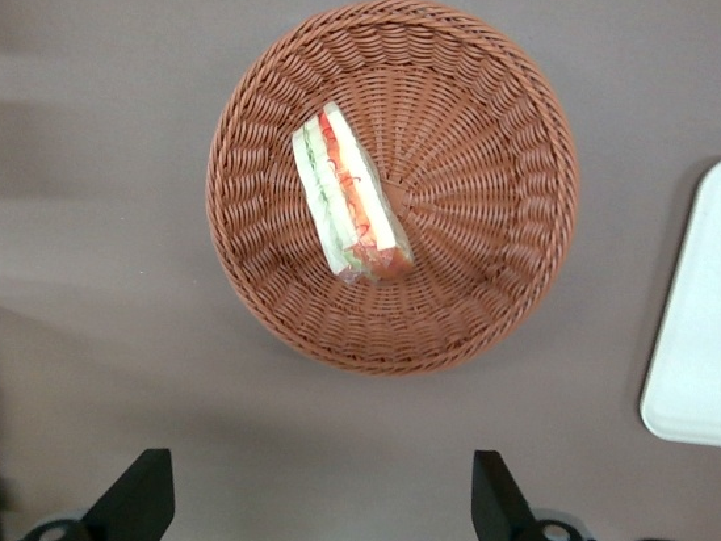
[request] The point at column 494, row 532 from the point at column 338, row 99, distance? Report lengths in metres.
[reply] 0.382 metres
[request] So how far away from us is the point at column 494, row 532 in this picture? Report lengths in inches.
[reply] 4.7 inches
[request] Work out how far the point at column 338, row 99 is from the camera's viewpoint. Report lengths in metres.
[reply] 0.436 metres
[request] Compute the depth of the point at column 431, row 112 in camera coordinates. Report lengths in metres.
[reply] 0.427 metres
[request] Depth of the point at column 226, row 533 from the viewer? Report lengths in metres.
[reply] 0.552 metres
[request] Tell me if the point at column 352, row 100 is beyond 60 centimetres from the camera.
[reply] No
